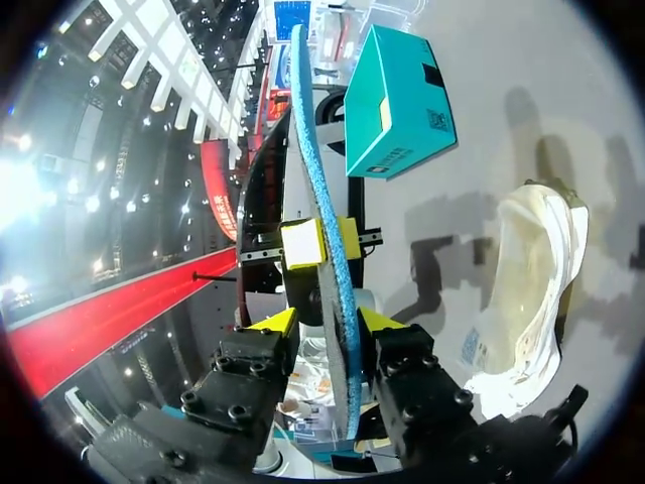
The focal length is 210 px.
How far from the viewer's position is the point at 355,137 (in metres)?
0.665

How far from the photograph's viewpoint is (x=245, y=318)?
8.537 ft

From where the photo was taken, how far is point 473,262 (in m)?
0.296

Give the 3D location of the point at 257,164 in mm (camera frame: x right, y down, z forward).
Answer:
(-869, -840, 2473)

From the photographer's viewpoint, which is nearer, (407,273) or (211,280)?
(407,273)

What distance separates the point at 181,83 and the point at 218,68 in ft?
5.593

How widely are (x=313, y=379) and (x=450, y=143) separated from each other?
1369 mm

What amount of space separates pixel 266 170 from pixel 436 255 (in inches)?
98.87

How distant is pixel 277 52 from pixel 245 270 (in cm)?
731.9

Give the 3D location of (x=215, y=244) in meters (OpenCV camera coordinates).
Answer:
(-3.807, 0.409, 6.556)

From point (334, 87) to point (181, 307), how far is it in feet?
21.855

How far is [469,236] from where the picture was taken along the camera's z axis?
308 millimetres

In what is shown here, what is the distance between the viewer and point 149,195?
406.6 cm

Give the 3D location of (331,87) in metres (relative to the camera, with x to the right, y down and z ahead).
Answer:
(0.053, -2.114, 2.603)

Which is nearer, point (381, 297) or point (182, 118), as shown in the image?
point (381, 297)

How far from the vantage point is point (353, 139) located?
66.4 cm

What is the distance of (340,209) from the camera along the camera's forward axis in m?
2.695

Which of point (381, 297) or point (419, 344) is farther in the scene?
point (381, 297)

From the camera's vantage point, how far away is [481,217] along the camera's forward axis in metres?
0.277

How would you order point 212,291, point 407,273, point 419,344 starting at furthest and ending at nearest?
point 212,291 > point 407,273 > point 419,344

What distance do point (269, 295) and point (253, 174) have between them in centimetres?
154.9

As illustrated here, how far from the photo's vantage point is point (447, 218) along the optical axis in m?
0.369

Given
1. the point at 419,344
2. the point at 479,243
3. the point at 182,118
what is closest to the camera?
the point at 419,344
